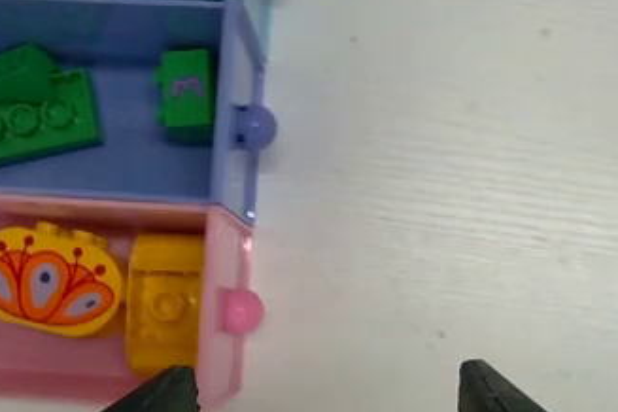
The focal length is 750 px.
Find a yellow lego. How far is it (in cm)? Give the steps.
Position in the image: (44, 276)
Edge pixels: (35, 327), (60, 229)
Apparent size = √((60 − 35)² + (327 − 229)²) = 101 px
Physical size ≈ 4.0 cm
Depth = focal length × physical size / apparent size = 750 × 4.0 / 101 = 29.7 cm
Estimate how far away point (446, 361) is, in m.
0.332
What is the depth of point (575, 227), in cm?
33.4
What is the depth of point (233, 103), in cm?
27.0
